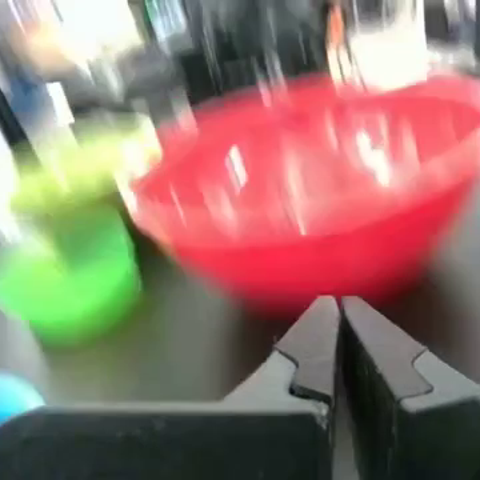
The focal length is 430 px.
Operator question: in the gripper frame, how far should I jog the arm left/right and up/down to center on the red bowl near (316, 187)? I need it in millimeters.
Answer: The gripper should go 13 mm to the right and 37 mm down.
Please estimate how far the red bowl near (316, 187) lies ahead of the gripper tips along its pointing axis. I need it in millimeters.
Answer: Something like 293 mm.
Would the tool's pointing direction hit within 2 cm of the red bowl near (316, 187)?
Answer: No.
